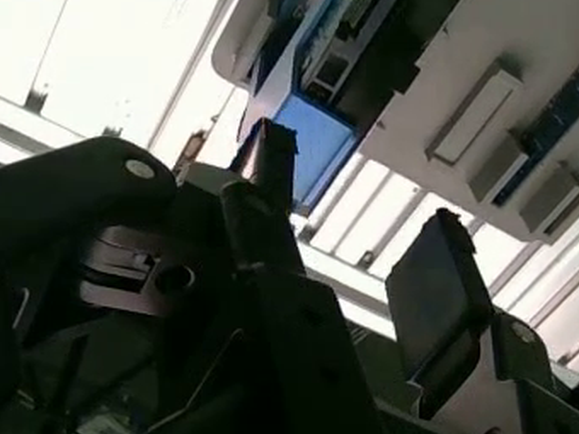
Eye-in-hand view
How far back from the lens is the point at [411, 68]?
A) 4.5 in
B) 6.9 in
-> B)
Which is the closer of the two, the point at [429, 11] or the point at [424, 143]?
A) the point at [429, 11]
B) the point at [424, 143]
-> A)
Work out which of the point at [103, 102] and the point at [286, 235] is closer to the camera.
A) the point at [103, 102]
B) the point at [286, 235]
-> B)
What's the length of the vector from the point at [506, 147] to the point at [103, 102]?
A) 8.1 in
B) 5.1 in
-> A)
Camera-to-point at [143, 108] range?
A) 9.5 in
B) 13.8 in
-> B)
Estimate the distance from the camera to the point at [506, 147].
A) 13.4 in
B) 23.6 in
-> A)
